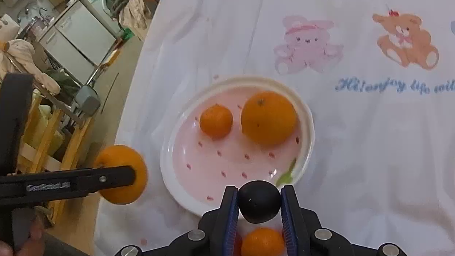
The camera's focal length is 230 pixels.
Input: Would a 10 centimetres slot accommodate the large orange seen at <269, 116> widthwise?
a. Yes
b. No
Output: a
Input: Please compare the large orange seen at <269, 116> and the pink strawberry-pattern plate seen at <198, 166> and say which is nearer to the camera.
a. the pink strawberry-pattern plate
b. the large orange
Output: b
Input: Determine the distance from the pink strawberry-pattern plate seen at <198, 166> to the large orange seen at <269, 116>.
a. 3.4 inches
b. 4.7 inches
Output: b
